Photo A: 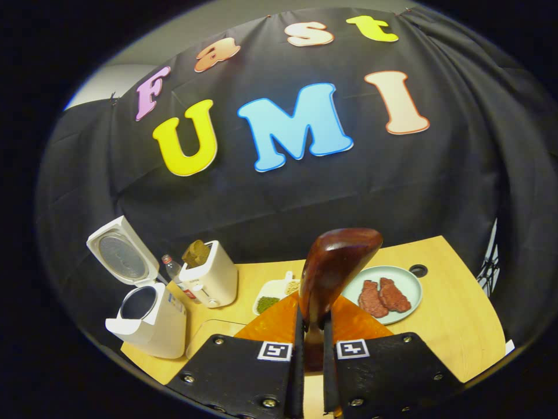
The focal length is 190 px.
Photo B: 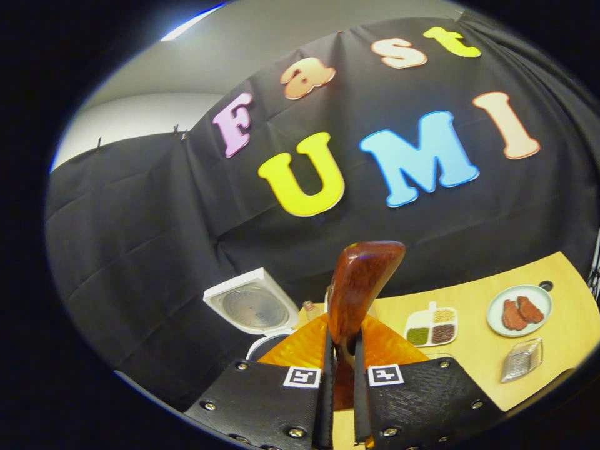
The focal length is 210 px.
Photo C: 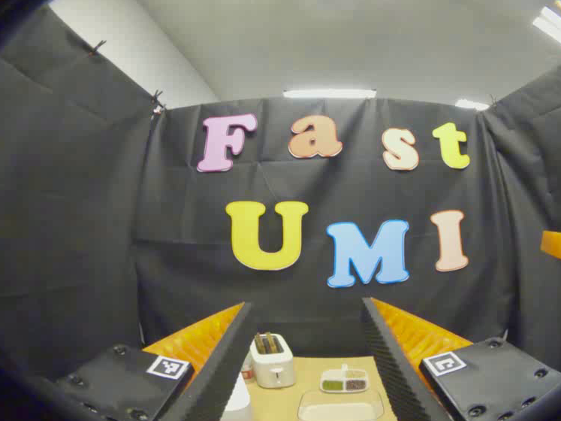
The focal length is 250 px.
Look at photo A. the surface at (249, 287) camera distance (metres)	0.558
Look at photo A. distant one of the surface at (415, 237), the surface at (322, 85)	surface at (415, 237)
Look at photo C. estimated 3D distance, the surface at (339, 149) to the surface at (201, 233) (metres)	0.770
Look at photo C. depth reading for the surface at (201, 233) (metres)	1.059
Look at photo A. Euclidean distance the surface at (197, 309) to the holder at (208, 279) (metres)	0.198
